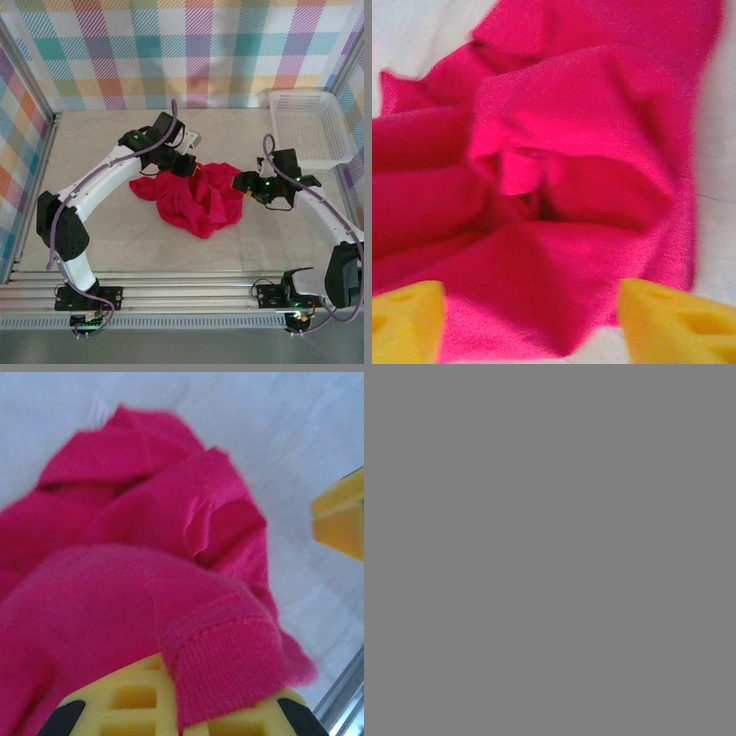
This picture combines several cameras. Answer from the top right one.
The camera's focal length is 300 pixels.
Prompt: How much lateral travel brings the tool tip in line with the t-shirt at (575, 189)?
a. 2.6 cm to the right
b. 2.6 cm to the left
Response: a. 2.6 cm to the right

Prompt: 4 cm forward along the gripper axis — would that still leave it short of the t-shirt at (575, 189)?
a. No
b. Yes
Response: b. Yes

